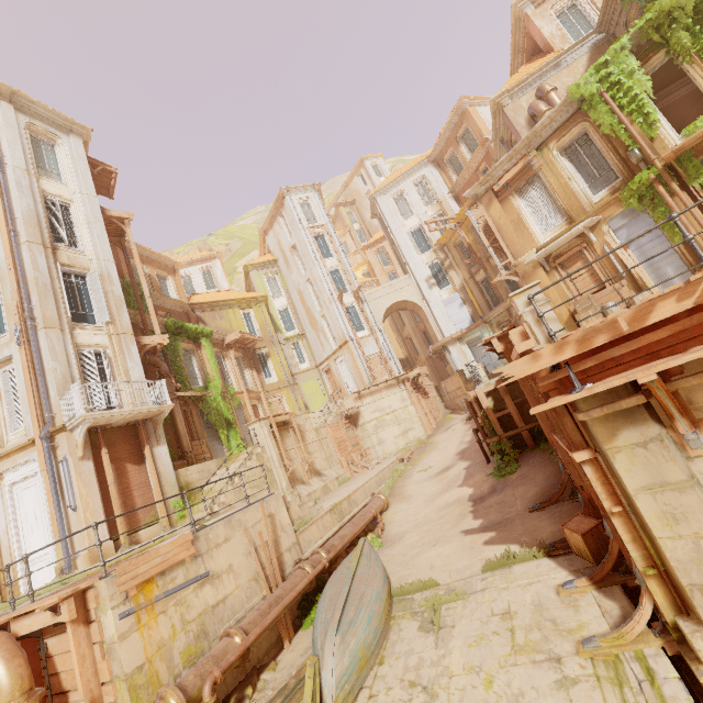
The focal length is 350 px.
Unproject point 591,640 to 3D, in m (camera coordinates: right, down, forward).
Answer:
(3.69, 4.45, 5.41)

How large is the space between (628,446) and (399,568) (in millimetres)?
7742

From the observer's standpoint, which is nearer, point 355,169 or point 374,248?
point 374,248

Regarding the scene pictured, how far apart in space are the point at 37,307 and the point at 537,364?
1658 centimetres

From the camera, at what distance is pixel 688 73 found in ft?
39.9

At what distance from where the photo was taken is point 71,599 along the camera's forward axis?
598cm

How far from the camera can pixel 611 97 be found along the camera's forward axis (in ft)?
43.4

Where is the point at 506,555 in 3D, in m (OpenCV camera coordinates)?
(3.59, 4.71, 8.12)

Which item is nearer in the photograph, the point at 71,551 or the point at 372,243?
the point at 71,551

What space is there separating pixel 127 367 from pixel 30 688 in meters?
11.2

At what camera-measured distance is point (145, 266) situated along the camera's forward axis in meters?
25.8

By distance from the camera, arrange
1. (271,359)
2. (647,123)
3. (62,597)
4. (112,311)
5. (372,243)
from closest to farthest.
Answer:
1. (62,597)
2. (647,123)
3. (112,311)
4. (271,359)
5. (372,243)

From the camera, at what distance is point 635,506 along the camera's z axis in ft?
16.6

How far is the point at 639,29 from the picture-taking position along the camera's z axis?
12.2m

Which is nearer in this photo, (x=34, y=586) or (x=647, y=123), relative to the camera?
(x=34, y=586)

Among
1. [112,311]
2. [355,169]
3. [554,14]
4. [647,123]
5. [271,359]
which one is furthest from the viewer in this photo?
[355,169]

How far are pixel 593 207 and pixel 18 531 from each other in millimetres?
24539

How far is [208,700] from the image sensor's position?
19.3 feet

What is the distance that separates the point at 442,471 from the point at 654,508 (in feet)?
43.1

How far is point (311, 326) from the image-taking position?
33656 mm

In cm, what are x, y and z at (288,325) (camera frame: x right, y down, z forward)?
(-631, -258, 3509)

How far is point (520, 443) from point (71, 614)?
13.0 metres

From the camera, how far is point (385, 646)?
750 centimetres
